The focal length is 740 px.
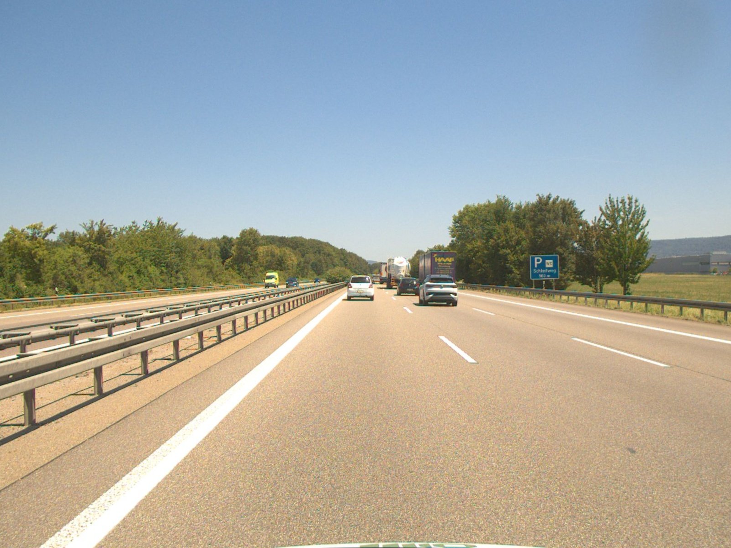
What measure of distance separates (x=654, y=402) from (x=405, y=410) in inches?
129

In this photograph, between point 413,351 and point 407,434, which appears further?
point 413,351

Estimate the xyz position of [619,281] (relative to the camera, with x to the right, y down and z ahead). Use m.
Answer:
(19.07, 0.58, 54.97)

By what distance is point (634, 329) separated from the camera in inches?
897

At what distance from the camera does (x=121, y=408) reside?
28.5 ft

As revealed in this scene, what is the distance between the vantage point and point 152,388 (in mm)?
10233

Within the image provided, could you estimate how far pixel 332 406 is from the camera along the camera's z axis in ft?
28.8

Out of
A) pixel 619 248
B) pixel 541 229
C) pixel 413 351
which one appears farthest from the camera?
pixel 541 229

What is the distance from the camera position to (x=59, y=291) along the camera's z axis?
2125 inches

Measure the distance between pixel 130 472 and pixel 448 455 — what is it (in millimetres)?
2613

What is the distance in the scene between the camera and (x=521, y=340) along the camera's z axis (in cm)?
1829

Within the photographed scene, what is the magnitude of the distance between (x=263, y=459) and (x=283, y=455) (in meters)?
0.16

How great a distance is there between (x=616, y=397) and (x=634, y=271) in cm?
4868

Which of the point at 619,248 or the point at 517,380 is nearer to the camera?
the point at 517,380

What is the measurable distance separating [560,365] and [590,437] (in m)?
6.00

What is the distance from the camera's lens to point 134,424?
7750mm

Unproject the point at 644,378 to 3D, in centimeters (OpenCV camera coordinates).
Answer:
(434, 155, 1141)

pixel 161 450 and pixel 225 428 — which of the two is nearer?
pixel 161 450

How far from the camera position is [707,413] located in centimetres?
847

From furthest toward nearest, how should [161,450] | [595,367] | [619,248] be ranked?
[619,248], [595,367], [161,450]

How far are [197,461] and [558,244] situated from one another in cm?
6881

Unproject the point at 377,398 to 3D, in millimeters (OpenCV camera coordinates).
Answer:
(148, 1498, 9308)

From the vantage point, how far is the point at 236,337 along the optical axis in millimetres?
18612
